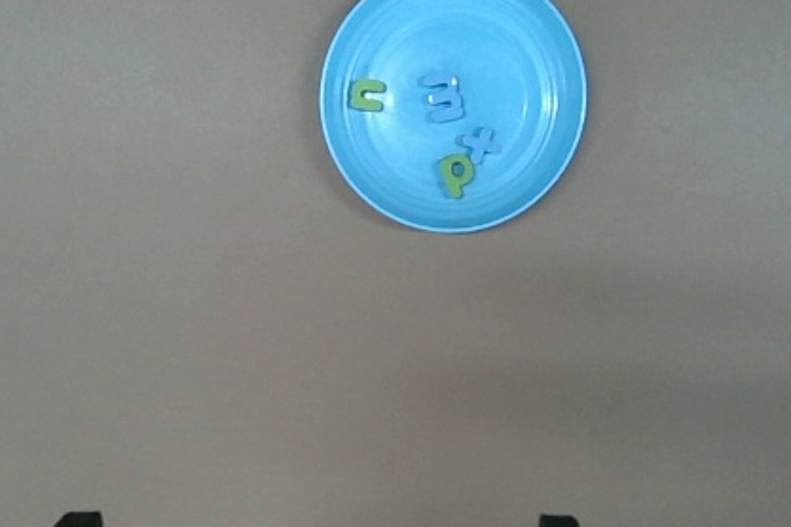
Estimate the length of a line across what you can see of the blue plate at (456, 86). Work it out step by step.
True size ≈ 19.8 cm
Opposite edges: (321, 97), (585, 97)
Size in the image = 585 − 321 = 264 px
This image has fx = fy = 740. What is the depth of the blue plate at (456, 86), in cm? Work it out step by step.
Depth = focal length × true size ÷ size in the image = 740 × 19.8 ÷ 264 = 55.5 cm
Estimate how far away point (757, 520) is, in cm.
62.2
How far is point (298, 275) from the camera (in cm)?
60.0
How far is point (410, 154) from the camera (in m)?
0.577
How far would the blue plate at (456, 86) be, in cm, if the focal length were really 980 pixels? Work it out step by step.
Depth = focal length × true size ÷ size in the image = 980 × 19.8 ÷ 264 = 73.5 cm
